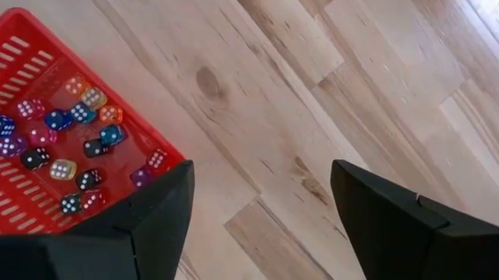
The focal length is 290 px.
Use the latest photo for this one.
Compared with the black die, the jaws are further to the right in the image.
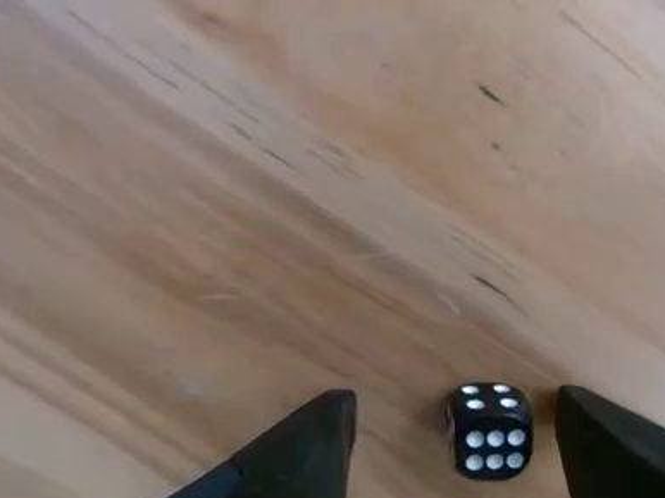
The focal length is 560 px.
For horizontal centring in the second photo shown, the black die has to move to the left.
